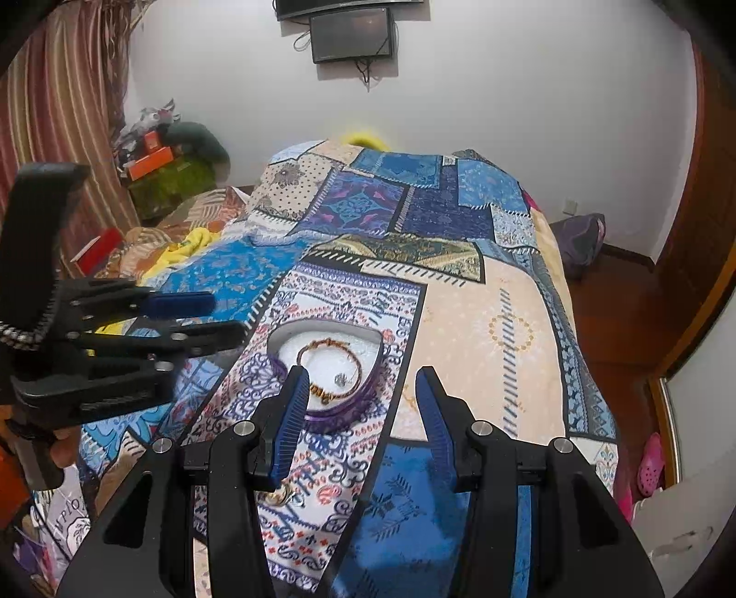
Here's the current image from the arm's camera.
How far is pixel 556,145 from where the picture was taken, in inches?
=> The depth is 41.1 in.
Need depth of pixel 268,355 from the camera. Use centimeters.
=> About 23.1 cm.
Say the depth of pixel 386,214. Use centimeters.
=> Pixel 386,214 sits about 57.5 cm away.
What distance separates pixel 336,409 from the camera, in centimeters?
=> About 19.0 cm.
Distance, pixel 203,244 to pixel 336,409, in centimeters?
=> About 65.3 cm.
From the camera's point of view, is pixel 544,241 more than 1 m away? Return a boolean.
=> false
